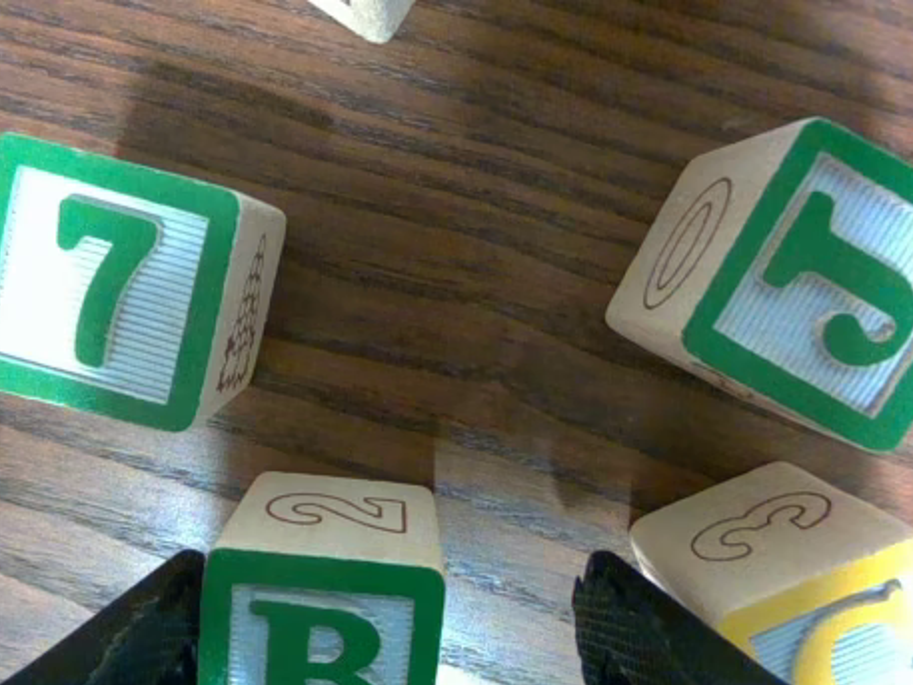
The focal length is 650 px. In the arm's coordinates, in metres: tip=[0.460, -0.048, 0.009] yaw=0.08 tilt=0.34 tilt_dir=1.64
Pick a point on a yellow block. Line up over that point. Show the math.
Yellow block: pixel (826, 598)
Where the gripper would land: (381, 589)
Gap right in the image ≈ 0.055 m
Gap up in the image ≈ 0.007 m
Image right, in the arm's axes = (cos(yaw), sin(yaw)) = (cos(0.08), sin(0.08)) = (0.997, 0.080)
Image up, in the arm's axes = (-sin(yaw), cos(yaw)) = (-0.080, 0.997)
Move = gap right × image right + gap up × image up = 0.055 × (0.997, 0.080) + 0.007 × (-0.080, 0.997) = (0.054, 0.011) m
Target = tip + move = (0.460, -0.048) + (0.054, 0.011) = (0.514, -0.037) m
Distance to move = √(0.054² + 0.011²) = 0.055 m
Lined up to begin with (within 0.02 m)? 0.055 ≥ 0.02, so no
